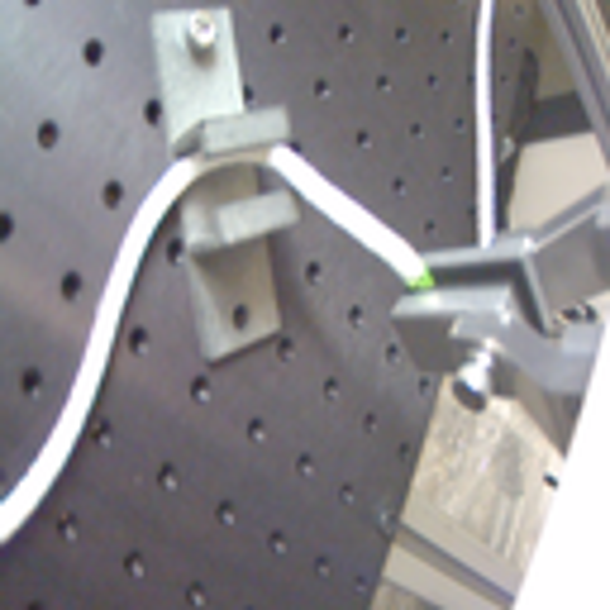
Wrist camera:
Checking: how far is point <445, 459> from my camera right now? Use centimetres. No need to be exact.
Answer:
44 centimetres
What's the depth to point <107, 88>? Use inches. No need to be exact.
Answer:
6 inches
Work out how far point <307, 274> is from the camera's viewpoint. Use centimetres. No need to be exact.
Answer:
20 centimetres
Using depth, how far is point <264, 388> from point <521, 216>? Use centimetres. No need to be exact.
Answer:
129 centimetres
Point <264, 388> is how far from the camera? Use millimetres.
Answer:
178 millimetres
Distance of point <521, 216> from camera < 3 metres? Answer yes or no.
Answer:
yes
